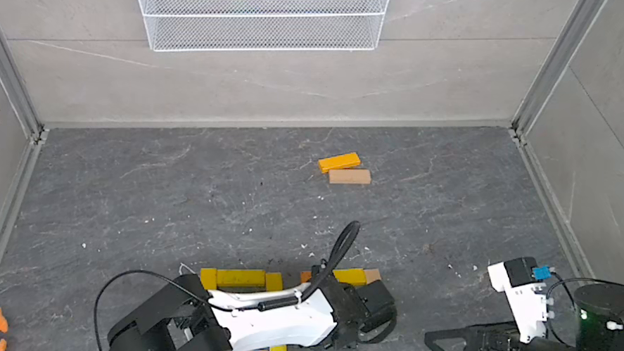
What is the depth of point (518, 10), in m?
1.042
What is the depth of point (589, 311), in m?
0.492
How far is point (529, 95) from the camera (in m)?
1.201
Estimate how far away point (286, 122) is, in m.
1.269
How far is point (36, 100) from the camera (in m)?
1.199
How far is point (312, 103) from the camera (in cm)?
121.9
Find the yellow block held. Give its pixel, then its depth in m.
(226, 278), 0.962 m
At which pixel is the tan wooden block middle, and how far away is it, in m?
(340, 176), 1.122 m
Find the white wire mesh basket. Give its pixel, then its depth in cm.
(333, 10), 89.8 cm
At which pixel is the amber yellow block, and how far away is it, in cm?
(351, 160), 116.2 cm
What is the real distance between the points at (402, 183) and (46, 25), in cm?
82.2
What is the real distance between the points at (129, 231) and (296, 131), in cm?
45.3
